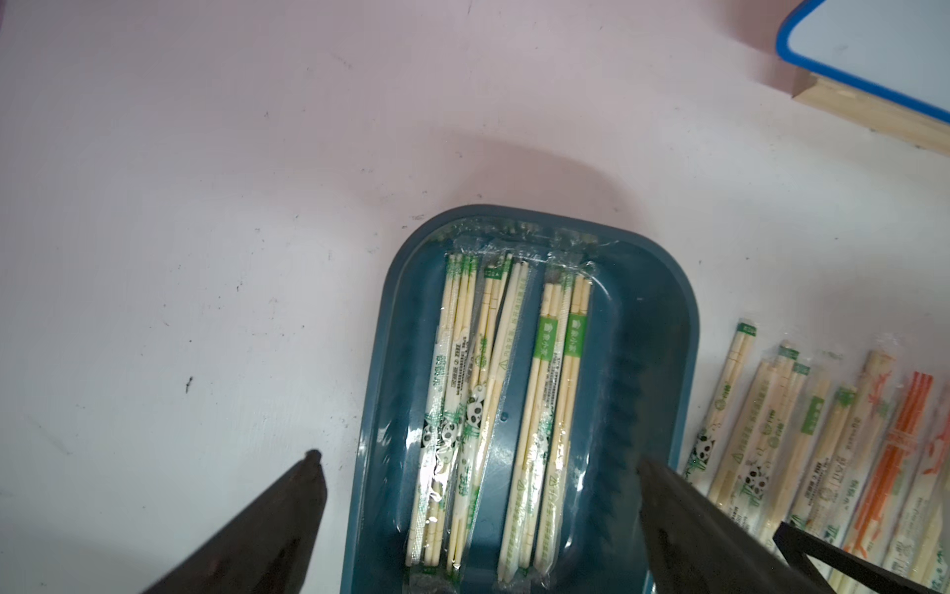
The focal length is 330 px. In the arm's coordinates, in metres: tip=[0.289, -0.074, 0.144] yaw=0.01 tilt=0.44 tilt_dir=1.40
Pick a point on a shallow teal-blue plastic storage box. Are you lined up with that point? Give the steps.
Shallow teal-blue plastic storage box: pixel (638, 362)
Spot straight below the gripper: (460, 366)
Error right in the picture ≈ 0.110 m
Error up in the picture ≈ 0.006 m
Picture right, in the arm's axes = (cos(yaw), sin(yaw)) = (cos(0.01), sin(0.01)) = (1.000, 0.010)
Picture up, in the arm's axes = (-sin(yaw), cos(yaw)) = (-0.010, 1.000)
Move = error right × picture right + error up × picture up = 0.110 × (1.000, 0.010) + 0.006 × (-0.010, 1.000) = (0.110, 0.007) m
Target = tip + move = (0.289, -0.074) + (0.110, 0.007) = (0.399, -0.067) m
Distance to move = √(0.110² + 0.007²) = 0.110 m
Lined up (within 0.02 m)? 0.110 ≥ 0.02, so no
